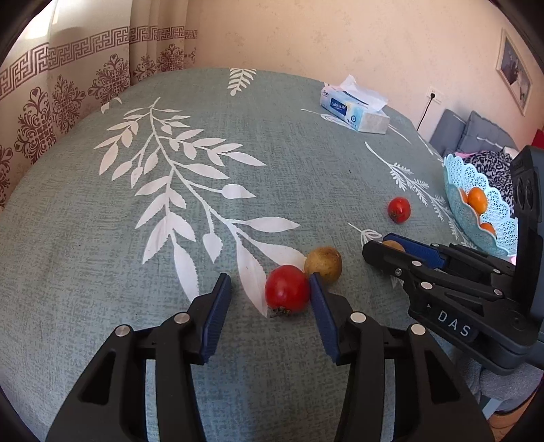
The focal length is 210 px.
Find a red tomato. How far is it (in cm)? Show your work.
Location: (288, 286)
Opposite edges: (284, 309), (291, 265)
Size in pixels = sqrt((291 - 284)**2 + (309 - 265)**2) = 45 px
Physical size ~ 2.5 cm
Distance from the camera = focal length * physical size / size in pixels = 210 * 2.5 / 45 = 11.7 cm
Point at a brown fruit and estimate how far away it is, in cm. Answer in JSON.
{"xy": [323, 260], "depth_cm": 12.7}
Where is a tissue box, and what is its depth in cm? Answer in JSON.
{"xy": [340, 103], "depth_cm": 33.2}
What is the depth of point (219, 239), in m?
0.15
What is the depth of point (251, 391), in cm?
8.5
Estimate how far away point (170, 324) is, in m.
0.07
